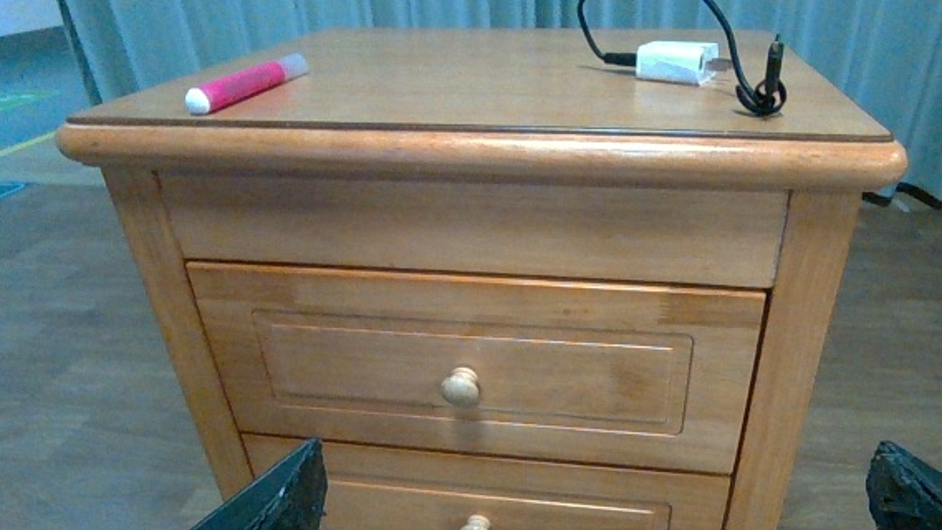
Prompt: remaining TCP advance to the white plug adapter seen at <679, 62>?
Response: 38.9 cm

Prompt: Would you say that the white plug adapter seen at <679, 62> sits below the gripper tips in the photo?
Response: no

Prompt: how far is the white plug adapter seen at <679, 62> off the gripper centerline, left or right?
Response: right by 9.0 cm

